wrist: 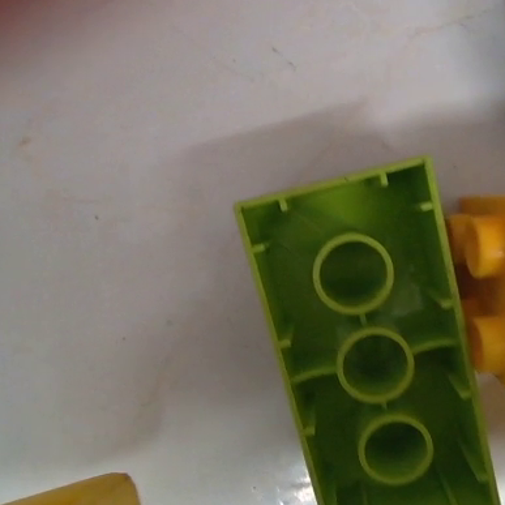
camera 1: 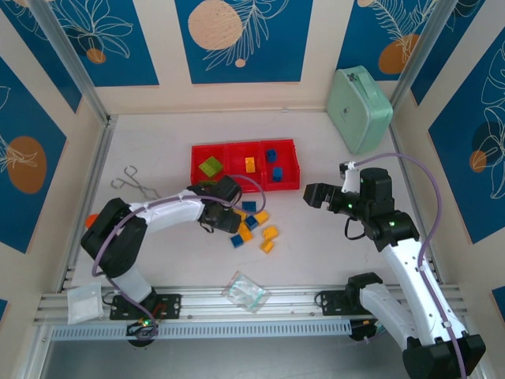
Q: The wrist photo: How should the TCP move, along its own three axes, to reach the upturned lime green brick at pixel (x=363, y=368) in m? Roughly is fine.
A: right 0.01m, up 0.02m, forward 0.01m
